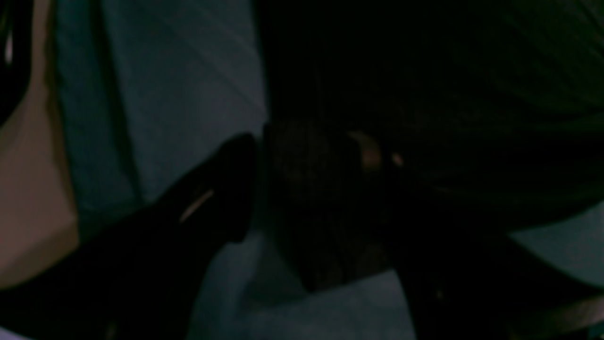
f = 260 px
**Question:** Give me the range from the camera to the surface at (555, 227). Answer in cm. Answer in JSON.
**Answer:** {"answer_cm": 18.4}

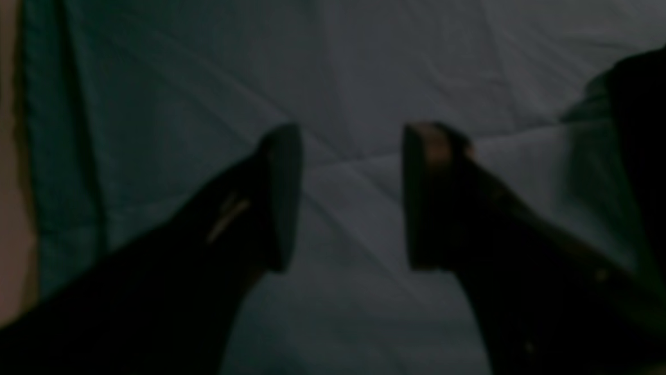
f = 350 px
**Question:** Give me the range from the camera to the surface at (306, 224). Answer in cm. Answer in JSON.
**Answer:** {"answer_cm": 21.5}

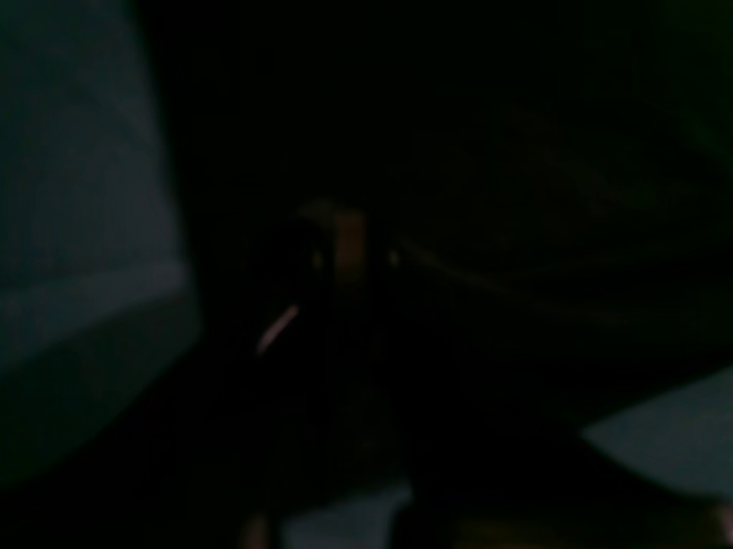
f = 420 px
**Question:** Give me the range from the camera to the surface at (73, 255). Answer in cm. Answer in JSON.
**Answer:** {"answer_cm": 12.4}

